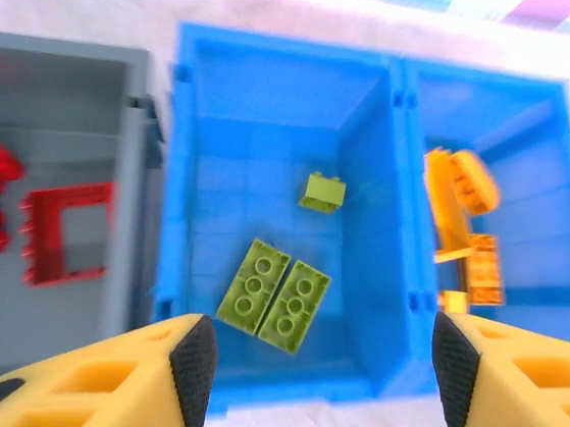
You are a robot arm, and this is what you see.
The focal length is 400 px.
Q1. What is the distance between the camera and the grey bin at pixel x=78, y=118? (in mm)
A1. 293

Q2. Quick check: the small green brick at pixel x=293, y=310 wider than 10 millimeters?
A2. yes

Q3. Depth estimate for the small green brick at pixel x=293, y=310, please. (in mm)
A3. 307

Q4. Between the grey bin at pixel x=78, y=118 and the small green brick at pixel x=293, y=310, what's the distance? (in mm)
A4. 215

